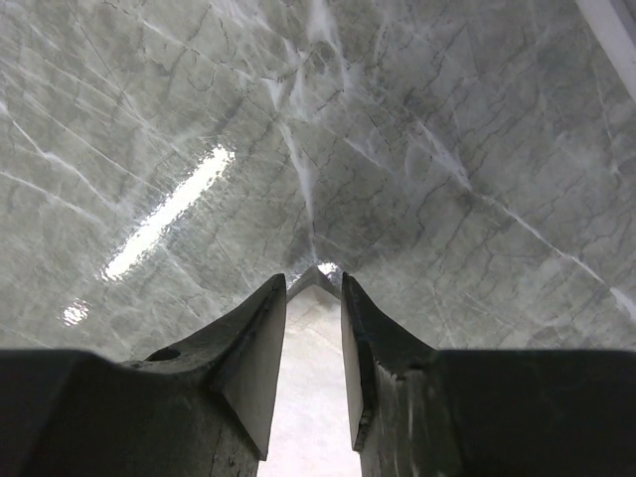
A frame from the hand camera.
Query: Is the spot at pixel (518, 76) nearer to the point the photo was taken from than the spot at pixel (490, 228)? Return JSON.
Result: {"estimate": true}
Query: Range to the spot at pixel (106, 137)? Use centimetres. Return JSON.
Result: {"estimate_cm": 13.8}
Query: How much distance separates the camera from the spot at pixel (587, 206)? Use centimetres. Return JSON.
Result: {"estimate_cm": 14.6}
Query: Work out how far the spot at pixel (437, 264) is from the camera's viewpoint. Use centimetres. Return JSON.
Result: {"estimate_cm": 15.7}
Query: If I'm looking through this camera, how far away is the spot at pixel (451, 211)? Use centimetres. Return JSON.
Result: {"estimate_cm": 14.8}
Query: How far into the scene is the spot at pixel (464, 167), counting from the camera? Use centimetres. Return JSON.
Result: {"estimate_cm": 14.1}
